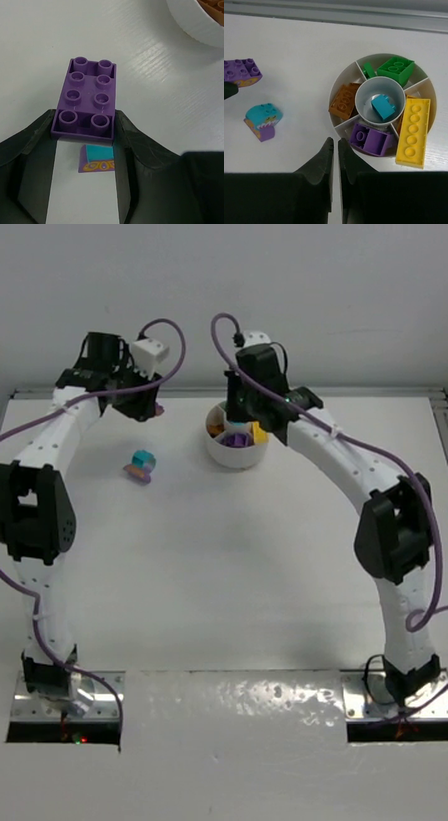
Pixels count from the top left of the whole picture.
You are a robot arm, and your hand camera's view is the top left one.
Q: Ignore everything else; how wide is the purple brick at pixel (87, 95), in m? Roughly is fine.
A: My estimate is 0.03 meters.
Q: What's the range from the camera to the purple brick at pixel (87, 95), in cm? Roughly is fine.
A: Around 14 centimeters.
